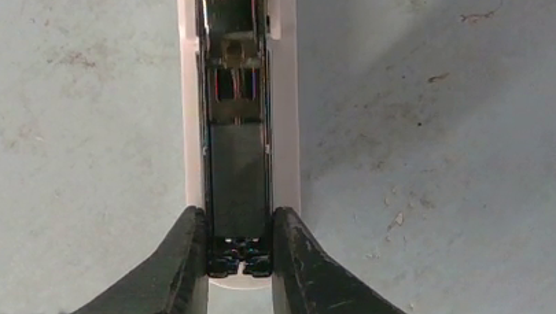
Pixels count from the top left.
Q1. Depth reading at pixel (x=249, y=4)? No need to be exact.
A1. From the viewpoint of this photo, pixel (x=249, y=4) is 13 centimetres away.

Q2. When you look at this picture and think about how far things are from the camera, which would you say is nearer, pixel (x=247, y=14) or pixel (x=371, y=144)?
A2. Comparing pixel (x=247, y=14) with pixel (x=371, y=144), the nearer to the camera is pixel (x=247, y=14).

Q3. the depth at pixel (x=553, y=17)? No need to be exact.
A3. As far as I can tell, pixel (x=553, y=17) is 16 centimetres from the camera.

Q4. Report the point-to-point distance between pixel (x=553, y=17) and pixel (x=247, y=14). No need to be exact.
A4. From pixel (x=553, y=17) to pixel (x=247, y=14) it is 8 centimetres.

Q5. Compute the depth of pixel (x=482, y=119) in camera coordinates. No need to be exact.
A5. As far as I can tell, pixel (x=482, y=119) is 16 centimetres from the camera.

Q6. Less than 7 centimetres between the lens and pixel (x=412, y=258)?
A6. no

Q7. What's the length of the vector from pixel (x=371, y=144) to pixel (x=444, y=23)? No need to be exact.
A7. Pixel (x=371, y=144) and pixel (x=444, y=23) sit about 4 centimetres from each other.

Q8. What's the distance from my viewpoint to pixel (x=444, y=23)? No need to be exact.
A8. The range from the camera to pixel (x=444, y=23) is 16 centimetres.

